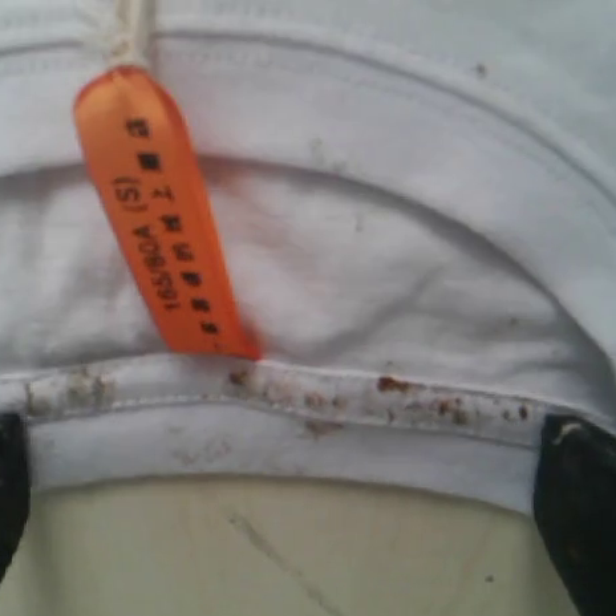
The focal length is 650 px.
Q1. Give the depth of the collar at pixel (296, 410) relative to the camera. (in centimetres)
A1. 11.5 cm

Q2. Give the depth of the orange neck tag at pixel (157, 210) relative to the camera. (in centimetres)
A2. 9.5 cm

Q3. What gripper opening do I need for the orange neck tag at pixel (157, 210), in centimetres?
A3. 1.4 cm

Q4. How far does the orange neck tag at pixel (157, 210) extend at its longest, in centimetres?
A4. 4.6 cm

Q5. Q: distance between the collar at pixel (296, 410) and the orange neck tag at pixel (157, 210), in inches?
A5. 1.7 in

